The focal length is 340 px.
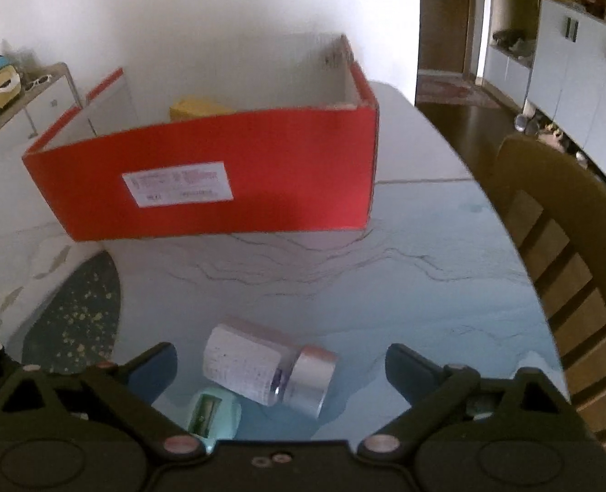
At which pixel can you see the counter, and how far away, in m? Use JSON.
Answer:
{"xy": [335, 275], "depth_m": 0.233}

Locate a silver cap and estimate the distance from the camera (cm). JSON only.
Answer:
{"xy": [310, 382], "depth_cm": 14.7}

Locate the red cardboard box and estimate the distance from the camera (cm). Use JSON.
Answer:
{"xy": [217, 183], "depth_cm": 22.4}

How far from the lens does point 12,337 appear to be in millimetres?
210

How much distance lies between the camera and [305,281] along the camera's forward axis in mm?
232

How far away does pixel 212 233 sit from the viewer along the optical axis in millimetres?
266

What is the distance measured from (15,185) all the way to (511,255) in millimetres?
647

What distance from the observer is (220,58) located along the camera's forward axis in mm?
339

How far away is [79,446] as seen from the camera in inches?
1.74

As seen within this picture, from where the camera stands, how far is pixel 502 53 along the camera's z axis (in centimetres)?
188.9

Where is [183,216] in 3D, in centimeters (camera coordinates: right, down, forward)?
(-9.2, -2.3, 25.1)

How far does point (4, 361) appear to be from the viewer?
0.112 meters

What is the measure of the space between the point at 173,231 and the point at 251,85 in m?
0.207

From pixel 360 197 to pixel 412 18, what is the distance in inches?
42.04

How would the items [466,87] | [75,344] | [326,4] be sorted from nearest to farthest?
[75,344] < [326,4] < [466,87]

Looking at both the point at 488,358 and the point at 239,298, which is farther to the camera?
the point at 239,298

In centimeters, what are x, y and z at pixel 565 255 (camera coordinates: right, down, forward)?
(30.8, 0.5, 31.2)

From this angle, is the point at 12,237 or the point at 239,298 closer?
the point at 239,298

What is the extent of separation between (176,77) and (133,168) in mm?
207

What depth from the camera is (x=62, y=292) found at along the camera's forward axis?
0.240m
